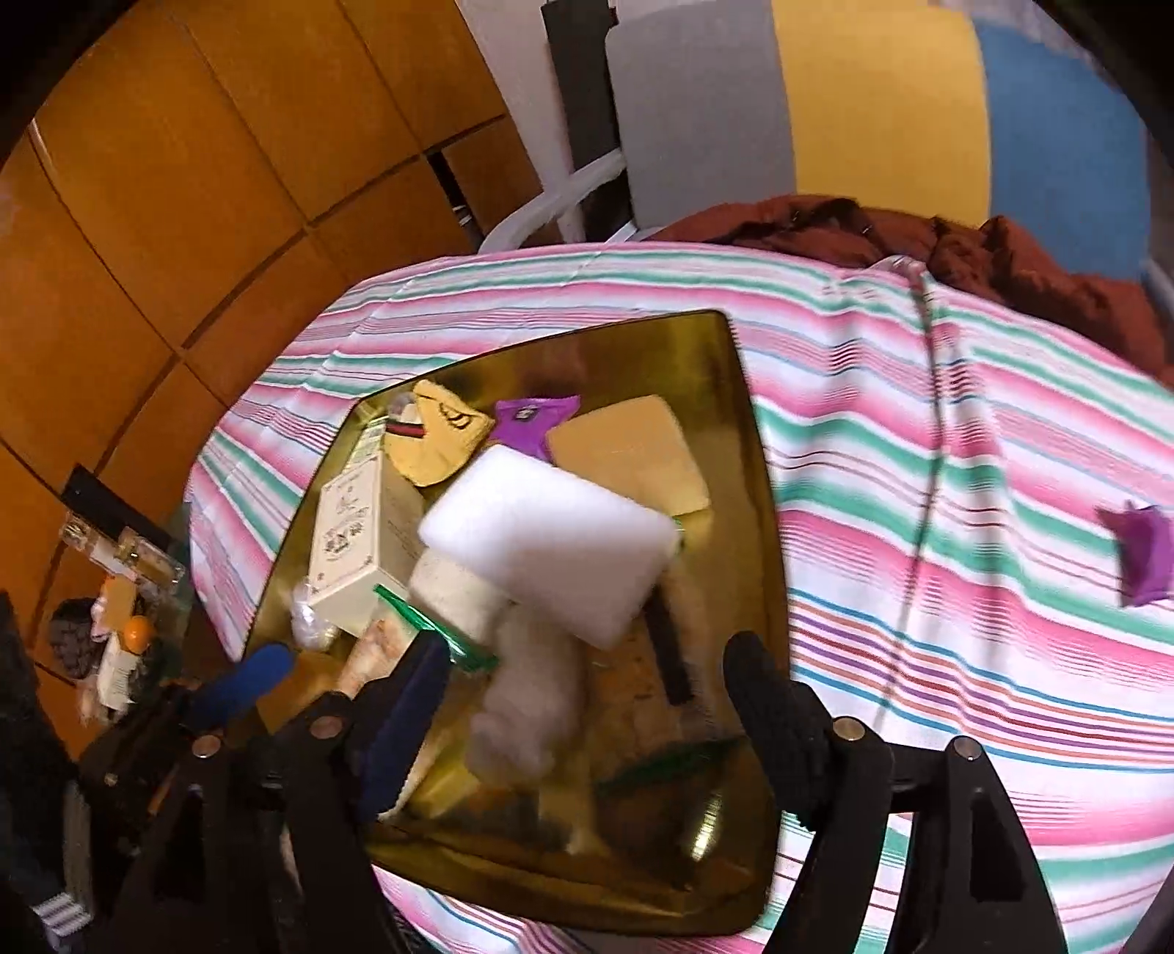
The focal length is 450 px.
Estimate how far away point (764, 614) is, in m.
0.178
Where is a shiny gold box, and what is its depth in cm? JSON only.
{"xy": [715, 813], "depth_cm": 14.0}
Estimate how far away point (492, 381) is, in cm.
28.7
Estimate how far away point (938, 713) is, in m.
0.128
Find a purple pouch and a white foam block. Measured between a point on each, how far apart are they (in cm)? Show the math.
Purple pouch: pixel (523, 422), depth ≈ 25.7 cm
White foam block: pixel (577, 551), depth ≈ 16.8 cm
Gap across the image ≈ 7.5 cm
Depth gap = 25.7 - 16.8 = 8.9 cm
Total distance = sqrt(gap across the image^2 + depth gap^2) = sqrt(7.5^2 + 8.9^2) = 11.6 cm
